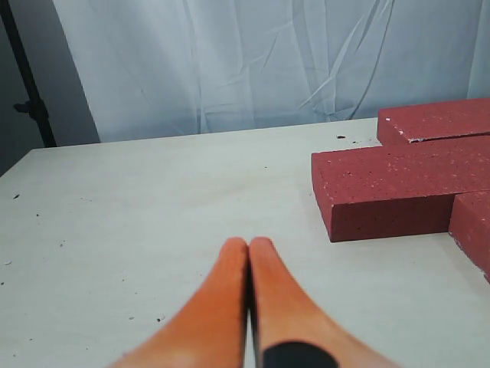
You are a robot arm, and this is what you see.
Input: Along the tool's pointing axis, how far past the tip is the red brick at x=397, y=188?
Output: 26.5 centimetres.
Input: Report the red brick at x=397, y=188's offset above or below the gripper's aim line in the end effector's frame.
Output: Down 9.0 centimetres.
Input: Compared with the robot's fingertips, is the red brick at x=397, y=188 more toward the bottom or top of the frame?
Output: Top.
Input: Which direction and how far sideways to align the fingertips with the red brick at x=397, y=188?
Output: Right 16.0 centimetres.
